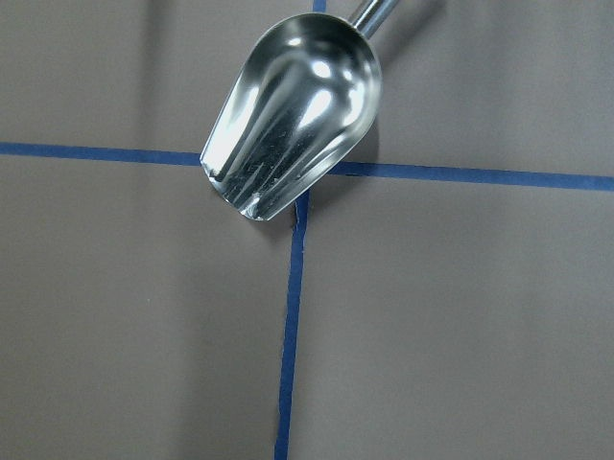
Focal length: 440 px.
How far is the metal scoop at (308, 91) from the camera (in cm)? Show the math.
True span: about 14.9 cm
Edges: (246, 217), (344, 20)
Span in pixels = sqrt((344 - 246)^2 + (217 - 20)^2) = 220 px
Depth = focal length * true span / span in pixels = 440 * 14.9 / 220 = 29.8 cm
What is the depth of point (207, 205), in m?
0.342
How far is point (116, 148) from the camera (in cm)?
35.2
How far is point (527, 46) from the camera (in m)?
0.320
